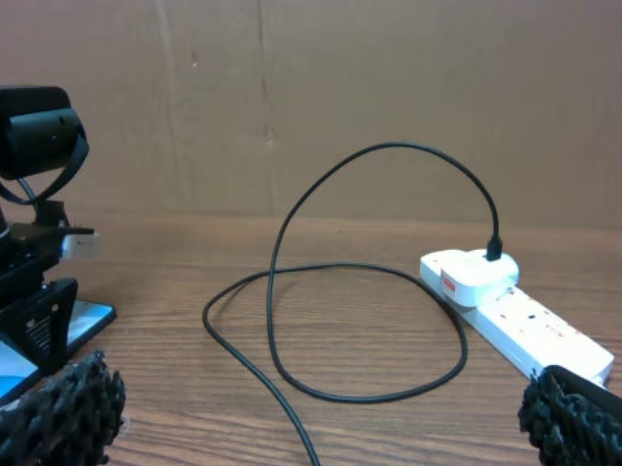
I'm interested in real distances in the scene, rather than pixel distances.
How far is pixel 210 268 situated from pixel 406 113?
1.076ft

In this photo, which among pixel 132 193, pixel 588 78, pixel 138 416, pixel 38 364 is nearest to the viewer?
pixel 138 416

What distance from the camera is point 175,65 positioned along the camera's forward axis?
0.59 meters

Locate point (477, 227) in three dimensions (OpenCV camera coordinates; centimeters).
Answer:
(23.9, -0.8, 59.0)

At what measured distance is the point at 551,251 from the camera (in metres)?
0.52

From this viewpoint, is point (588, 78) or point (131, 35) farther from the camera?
point (131, 35)

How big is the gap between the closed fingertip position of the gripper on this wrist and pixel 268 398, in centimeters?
25.6

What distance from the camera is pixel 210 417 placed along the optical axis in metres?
0.32

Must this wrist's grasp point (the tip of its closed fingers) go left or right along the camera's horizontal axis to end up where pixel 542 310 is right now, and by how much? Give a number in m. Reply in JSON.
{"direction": "right", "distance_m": 0.205}

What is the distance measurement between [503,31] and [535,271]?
0.972ft

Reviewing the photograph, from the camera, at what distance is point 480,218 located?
23.87 inches

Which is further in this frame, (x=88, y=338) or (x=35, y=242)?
(x=88, y=338)

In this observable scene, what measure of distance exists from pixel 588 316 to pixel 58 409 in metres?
0.46

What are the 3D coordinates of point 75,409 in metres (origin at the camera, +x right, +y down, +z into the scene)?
(-0.044, 0.033, 0.080)

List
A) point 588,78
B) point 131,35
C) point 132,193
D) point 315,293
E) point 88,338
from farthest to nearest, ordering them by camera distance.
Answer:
point 132,193
point 131,35
point 588,78
point 315,293
point 88,338

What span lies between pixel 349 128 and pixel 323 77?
0.08 metres

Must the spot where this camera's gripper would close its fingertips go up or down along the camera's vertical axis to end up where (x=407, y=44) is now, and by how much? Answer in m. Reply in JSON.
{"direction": "up", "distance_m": 0.276}

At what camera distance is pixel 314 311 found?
1.413ft

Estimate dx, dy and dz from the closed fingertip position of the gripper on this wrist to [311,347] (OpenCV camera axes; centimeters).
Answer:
(-0.4, 6.9, 28.5)

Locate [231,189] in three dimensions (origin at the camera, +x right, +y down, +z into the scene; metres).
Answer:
(-0.122, -0.067, 0.658)

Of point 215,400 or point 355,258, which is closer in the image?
point 215,400

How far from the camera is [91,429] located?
0.09 meters

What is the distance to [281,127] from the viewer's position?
60.4 cm

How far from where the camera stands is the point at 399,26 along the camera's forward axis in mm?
524

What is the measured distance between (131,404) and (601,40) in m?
0.63

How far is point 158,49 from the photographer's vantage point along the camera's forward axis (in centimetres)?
59.1

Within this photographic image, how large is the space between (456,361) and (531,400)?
0.28 m
